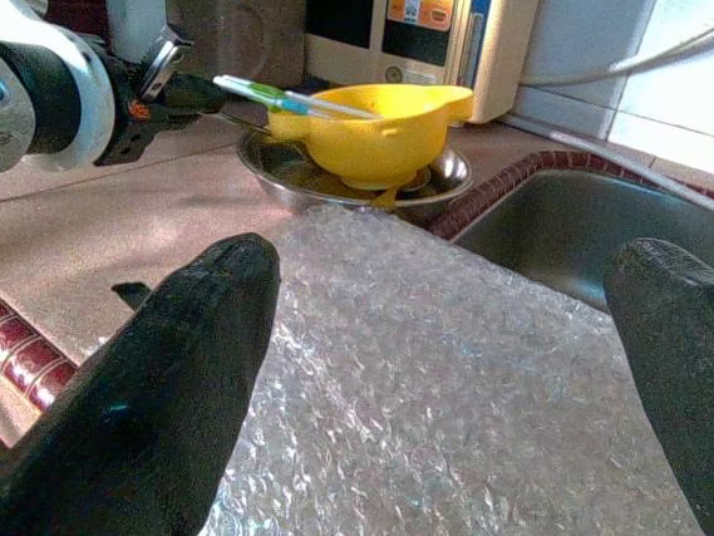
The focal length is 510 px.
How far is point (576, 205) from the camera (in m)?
0.518
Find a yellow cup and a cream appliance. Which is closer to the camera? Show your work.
Yellow cup: at (374, 153), depth ≈ 31.9 cm
Cream appliance: at (410, 8), depth ≈ 46.9 cm
Compare the depths: 31.9 < 46.9
Answer: yellow cup
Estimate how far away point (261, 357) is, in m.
0.090
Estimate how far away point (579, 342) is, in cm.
19.6
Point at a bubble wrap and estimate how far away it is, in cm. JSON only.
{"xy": [439, 394], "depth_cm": 17.2}
